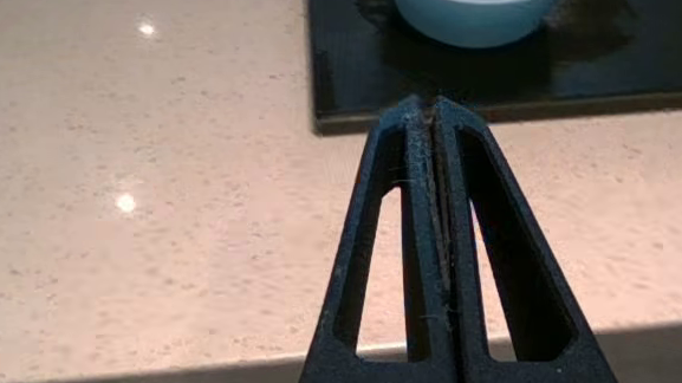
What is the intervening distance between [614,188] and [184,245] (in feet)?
0.757

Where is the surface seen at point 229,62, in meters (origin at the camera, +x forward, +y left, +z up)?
(0.480, 0.069, 0.081)

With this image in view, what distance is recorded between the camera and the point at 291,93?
0.461m

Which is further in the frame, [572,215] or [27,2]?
[27,2]

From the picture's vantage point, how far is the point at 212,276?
38.5cm

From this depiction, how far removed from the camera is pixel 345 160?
16.86 inches

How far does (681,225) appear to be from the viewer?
0.400 metres

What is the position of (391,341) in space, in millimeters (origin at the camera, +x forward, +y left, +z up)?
(351, -23, -68)

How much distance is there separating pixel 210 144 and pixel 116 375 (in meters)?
0.141

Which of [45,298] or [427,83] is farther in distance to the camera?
[427,83]

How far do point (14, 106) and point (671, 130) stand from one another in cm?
38.6

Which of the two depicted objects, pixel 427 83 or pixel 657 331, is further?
pixel 427 83

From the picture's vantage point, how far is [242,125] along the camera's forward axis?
1.466 ft

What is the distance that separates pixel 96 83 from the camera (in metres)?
0.469

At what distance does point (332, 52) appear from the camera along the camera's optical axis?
477 millimetres

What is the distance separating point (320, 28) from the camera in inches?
19.33

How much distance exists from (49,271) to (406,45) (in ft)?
0.810

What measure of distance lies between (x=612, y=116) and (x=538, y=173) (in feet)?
0.220

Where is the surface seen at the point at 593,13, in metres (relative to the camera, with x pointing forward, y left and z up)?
(0.503, -0.168, 0.118)

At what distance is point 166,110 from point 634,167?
27.0 cm

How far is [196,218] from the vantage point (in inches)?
16.00
